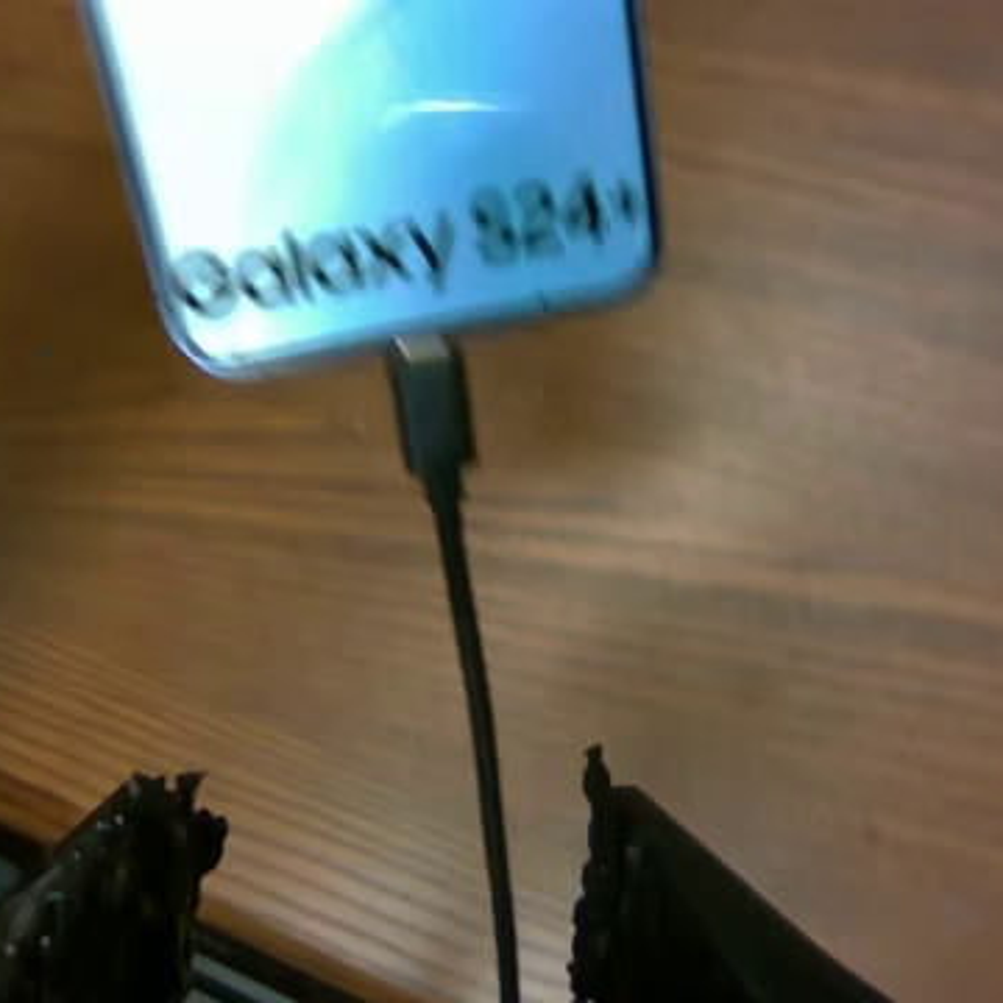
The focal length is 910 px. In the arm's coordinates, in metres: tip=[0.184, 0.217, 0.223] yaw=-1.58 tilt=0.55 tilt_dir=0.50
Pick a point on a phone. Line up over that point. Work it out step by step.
Phone: at (388, 149)
Going straight down, the gripper lands at: (592, 625)
Offset right in the picture ≈ -0.011 m
Offset up in the picture ≈ 0.085 m
Picture right, in the arm's axes = (cos(yaw), sin(yaw)) = (cos(-1.58), sin(-1.58)) = (-0.009, -1.000)
Picture up, in the arm's axes = (-sin(yaw), cos(yaw)) = (1.000, -0.009)
Move = offset right * picture right + offset up * picture up = -0.011 * (-0.009, -1.000) + 0.085 * (1.000, -0.009) = (0.085, 0.010) m
New position = tip + move = (0.184, 0.217) + (0.085, 0.010) = (0.269, 0.227) m
Distance to move = sqrt(0.085^2 + 0.010^2) = 0.086 m
Lined up already (within 0.02 m)? 0.086 >= 0.02, so no
